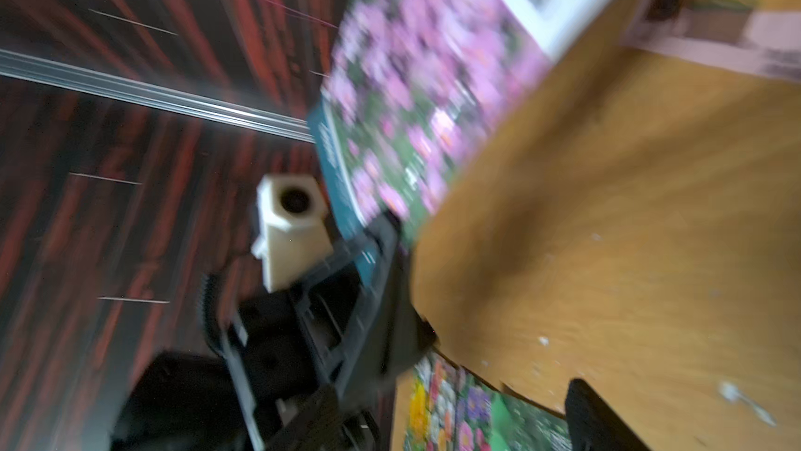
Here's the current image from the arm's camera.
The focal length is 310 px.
How far forward must the end effector still travel before its fingertips draw level with the magenta-flower packet at pixel <462, 19>? Reply in plain English.

The approach depth from the fingertips to the magenta-flower packet at pixel <462, 19> is about 0.07 m.

camera view, up or down, to get the fingers pointed at the magenta-flower packet at pixel <462, 19>
Reply in plain English.

To aim directly at the magenta-flower packet at pixel <462, 19>, the end effector must shift, in its own camera frame, up.

